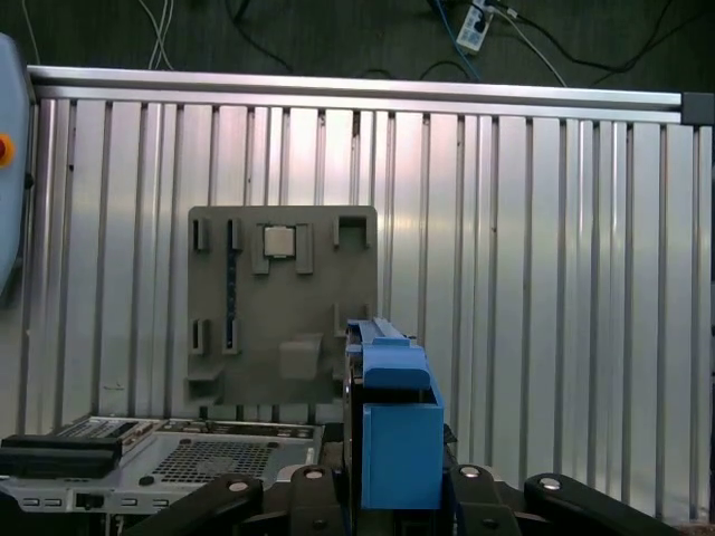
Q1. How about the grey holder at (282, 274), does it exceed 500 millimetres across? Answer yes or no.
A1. no

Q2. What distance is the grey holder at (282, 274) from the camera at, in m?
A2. 0.487

